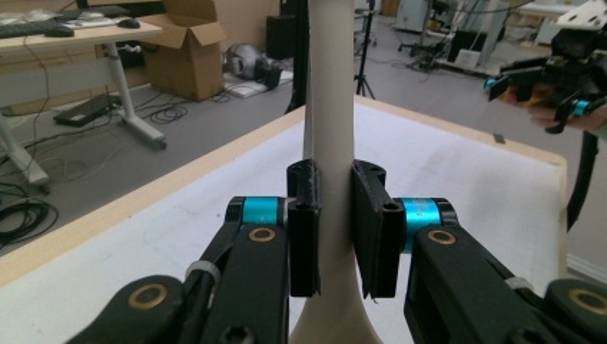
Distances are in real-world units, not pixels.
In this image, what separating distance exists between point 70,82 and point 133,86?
85.1cm

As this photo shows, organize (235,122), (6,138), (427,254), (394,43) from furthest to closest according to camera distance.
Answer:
(394,43) > (235,122) > (6,138) > (427,254)

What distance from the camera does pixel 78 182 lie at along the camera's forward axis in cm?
149.8

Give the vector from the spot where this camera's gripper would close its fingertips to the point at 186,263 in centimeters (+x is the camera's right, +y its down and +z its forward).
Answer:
(-15.2, 10.3, 26.4)

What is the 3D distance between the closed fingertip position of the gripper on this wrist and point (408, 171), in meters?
0.493

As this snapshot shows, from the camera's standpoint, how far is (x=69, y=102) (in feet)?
7.047

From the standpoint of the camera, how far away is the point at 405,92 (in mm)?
2820

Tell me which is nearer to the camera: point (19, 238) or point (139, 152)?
point (19, 238)

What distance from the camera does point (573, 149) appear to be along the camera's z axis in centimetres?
210.3

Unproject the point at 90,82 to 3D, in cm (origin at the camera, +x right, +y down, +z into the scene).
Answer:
(-119.5, -50.2, 173.1)

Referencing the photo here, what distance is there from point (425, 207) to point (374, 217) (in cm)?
1.4

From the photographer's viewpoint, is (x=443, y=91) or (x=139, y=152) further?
(x=443, y=91)

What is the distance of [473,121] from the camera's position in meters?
2.377

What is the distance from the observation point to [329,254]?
0.324 ft

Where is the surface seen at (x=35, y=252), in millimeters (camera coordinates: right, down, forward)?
(-332, 100, 381)

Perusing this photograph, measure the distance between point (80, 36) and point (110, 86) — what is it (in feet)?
3.372

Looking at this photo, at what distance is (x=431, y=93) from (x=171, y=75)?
2.212 meters

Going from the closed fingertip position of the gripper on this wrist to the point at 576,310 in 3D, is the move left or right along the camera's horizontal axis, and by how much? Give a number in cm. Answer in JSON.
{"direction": "right", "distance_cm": 3.5}

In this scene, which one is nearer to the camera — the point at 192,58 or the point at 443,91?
the point at 192,58

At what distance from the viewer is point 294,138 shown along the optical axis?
2.124ft

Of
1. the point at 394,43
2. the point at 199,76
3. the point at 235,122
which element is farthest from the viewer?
the point at 394,43

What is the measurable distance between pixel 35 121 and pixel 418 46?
3746 mm

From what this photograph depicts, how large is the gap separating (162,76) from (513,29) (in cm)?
492.5

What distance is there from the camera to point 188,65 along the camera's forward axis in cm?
219.4

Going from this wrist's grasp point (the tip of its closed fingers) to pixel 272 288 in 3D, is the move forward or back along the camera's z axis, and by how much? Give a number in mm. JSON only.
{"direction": "back", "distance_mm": 60}

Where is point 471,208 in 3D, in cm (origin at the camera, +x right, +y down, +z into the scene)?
(26.8, 5.8, 49.3)

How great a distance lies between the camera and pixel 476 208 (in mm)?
494
